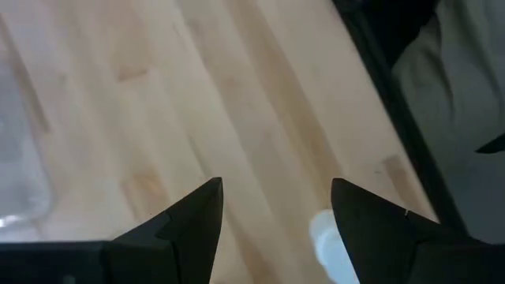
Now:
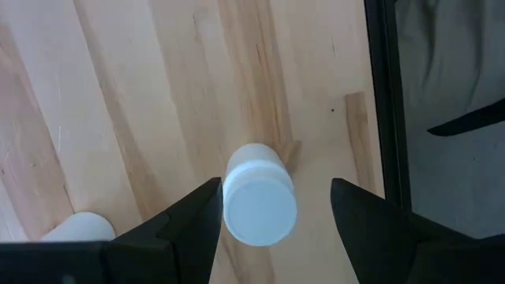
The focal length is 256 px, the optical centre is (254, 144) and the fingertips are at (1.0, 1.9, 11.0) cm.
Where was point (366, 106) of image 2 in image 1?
[401, 164]
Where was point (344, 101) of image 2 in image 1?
[383, 164]
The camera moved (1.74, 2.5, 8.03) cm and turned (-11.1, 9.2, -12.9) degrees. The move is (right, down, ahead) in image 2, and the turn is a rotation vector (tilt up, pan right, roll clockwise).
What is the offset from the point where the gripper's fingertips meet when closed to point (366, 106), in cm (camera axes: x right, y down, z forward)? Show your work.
Match in image 1: (401, 164)
Lens distortion: small
Corrected for the turn = (401, 164) rotated by (11.1, -9.2, 12.9) degrees = (348, 140)
Shift in y = 140 − 106 = 34 px
Pixels from centre = 140 − 144 = -4 px
Depth = (focal length × move down − pixels from centre × move ahead) ÷ shift = (256 × 2.5 − (-4) × 8.03) ÷ 34 = (640 − (-32.12)) ÷ 34 = 672.12 ÷ 34 = 19.8 cm
Right of the camera = (x − centre x) × depth ÷ focal length = (366 − 254) × 19.8 ÷ 256 = 8.7 cm
Down from the camera = (y − centre y) × depth ÷ focal length = (106 − 144) × 19.8 ÷ 256 = -2.9 cm
From the fingertips = (right, down, depth) − fingertips = (8.7, -2.9, 19.8) − (1.0, 1.9, 11.0) = (7.7, -4.8, 8.8) cm
If I closed now, would that point be between the fingertips? no
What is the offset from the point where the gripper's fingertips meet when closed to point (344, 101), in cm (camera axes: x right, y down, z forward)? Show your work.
Match in image 1: (383, 164)
Lens distortion: small
Corrected for the turn = (383, 164) rotated by (11.1, -9.2, 12.9) degrees = (333, 137)
Shift in y = 137 − 101 = 36 px
Pixels from centre = 137 − 144 = -7 px
Depth = (focal length × move down − pixels from centre × move ahead) ÷ shift = (256 × 2.5 − (-7) × 8.03) ÷ 36 = (640 − (-56.21)) ÷ 36 = 696.21 ÷ 36 = 19.3 cm
Right of the camera = (x − centre x) × depth ÷ focal length = (344 − 254) × 19.3 ÷ 256 = 6.8 cm
Down from the camera = (y − centre y) × depth ÷ focal length = (101 − 144) × 19.3 ÷ 256 = -3.2 cm
From the fingertips = (right, down, depth) − fingertips = (6.8, -3.2, 19.3) − (1.0, 1.9, 11.0) = (5.8, -5.1, 8.3) cm
If I closed now, would that point be between the fingertips? no
